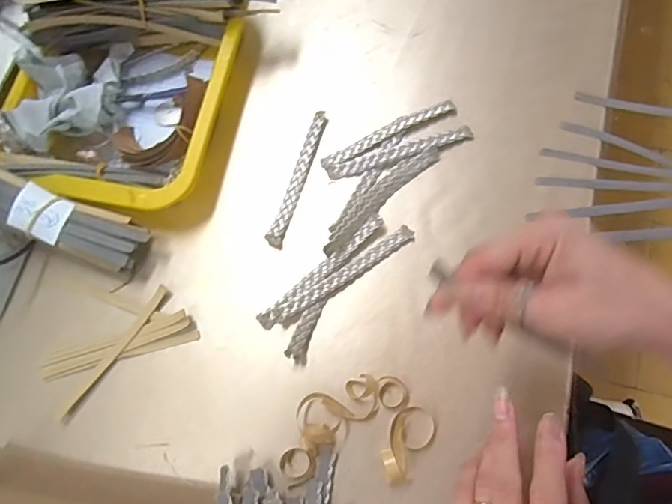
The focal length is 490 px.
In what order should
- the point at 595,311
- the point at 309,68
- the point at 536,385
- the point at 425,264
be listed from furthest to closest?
the point at 309,68, the point at 425,264, the point at 536,385, the point at 595,311

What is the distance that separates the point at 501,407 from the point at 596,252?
0.326 feet

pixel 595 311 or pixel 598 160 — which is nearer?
pixel 595 311

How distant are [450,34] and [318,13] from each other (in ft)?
0.447

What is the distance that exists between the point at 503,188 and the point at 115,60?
0.388 meters

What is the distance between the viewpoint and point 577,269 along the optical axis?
240 millimetres

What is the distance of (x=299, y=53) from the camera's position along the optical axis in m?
0.495

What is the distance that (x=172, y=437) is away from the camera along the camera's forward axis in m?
0.392

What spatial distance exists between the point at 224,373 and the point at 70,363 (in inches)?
5.14

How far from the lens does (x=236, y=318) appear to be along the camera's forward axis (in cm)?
41.2

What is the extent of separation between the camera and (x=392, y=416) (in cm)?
37.6

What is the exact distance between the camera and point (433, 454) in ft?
1.206

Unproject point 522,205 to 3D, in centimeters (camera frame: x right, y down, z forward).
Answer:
(16.0, -4.0, 41.4)

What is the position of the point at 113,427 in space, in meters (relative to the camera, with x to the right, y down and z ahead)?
(-0.179, 0.142, 0.396)

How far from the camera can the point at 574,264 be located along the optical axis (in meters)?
0.241

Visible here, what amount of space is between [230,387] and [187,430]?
0.156ft

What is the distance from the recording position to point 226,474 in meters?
0.366

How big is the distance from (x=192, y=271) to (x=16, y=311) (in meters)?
0.159

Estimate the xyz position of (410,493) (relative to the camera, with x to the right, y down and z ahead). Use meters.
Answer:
(0.056, 0.182, 0.361)

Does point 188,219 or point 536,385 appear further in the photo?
point 188,219

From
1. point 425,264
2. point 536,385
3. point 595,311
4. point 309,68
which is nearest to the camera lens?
point 595,311

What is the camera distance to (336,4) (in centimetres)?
50.7

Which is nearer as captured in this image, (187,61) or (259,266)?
(259,266)
